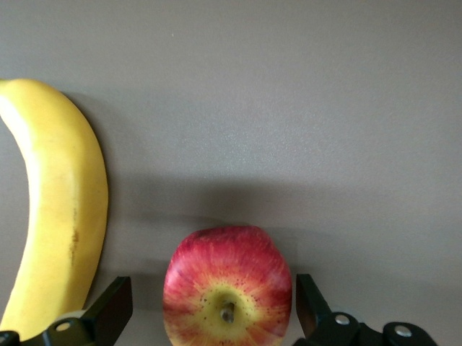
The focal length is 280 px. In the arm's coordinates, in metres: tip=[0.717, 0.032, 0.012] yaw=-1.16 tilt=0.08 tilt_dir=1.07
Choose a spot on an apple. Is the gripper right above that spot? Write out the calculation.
Apple: pixel (227, 288)
Where the gripper would land: (215, 281)
Error right in the picture ≈ 0.010 m
Error up in the picture ≈ 0.013 m (measured parallel to the ground, though from here the point appears below the landing spot)
Picture right, in the arm's axes = (cos(yaw), sin(yaw)) = (cos(-1.16), sin(-1.16)) = (0.399, -0.917)
Picture up, in the arm's axes = (-sin(yaw), cos(yaw)) = (0.917, 0.399)
Move = error right × picture right + error up × picture up = 0.010 × (0.399, -0.917) + 0.013 × (0.917, 0.399) = (0.016, -0.004) m
Goal = tip + move = (0.717, 0.032) + (0.016, -0.004) = (0.733, 0.028) m
Distance to move = √(0.016² + (-0.004)²) = 0.016 m
Lined up (within 0.02 m)? 0.016 < 0.02, so yes
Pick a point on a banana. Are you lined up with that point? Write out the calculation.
Banana: pixel (60, 208)
Where the gripper would land: (215, 281)
Error right in the picture ≈ -0.084 m
Error up in the picture ≈ 0.046 m
Picture right, in the arm's axes = (cos(yaw), sin(yaw)) = (cos(-1.16), sin(-1.16)) = (0.399, -0.917)
Picture up, in the arm's axes = (-sin(yaw), cos(yaw)) = (0.917, 0.399)
Move = error right × picture right + error up × picture up = -0.084 × (0.399, -0.917) + 0.046 × (0.917, 0.399) = (0.009, 0.095) m
Goal = tip + move = (0.717, 0.032) + (0.009, 0.095) = (0.726, 0.127) m
Distance to move = √(0.009² + 0.095²) = 0.095 m
Lined up (within 0.02 m)? 0.095 ≥ 0.02, so no
